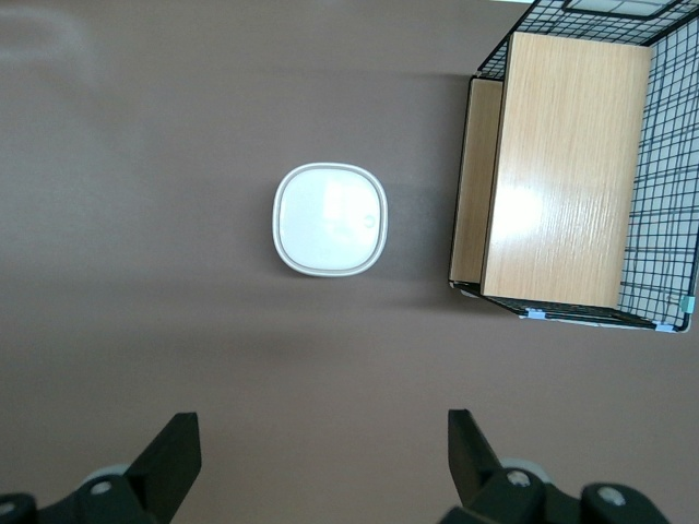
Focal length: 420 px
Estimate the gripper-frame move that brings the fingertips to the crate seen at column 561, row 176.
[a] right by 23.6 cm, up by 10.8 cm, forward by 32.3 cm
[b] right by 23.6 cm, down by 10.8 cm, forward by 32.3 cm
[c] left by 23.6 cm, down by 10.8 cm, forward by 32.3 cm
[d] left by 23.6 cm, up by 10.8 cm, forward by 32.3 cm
a
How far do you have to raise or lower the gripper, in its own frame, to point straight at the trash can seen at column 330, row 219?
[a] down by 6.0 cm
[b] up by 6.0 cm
b
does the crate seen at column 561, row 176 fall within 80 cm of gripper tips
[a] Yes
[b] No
a
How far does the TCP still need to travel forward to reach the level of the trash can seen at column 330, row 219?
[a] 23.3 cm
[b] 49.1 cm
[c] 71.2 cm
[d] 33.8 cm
d
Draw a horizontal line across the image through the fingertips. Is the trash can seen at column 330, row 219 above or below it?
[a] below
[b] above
b
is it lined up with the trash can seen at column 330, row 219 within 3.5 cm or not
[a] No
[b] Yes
a
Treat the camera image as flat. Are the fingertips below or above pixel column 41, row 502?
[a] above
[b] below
a
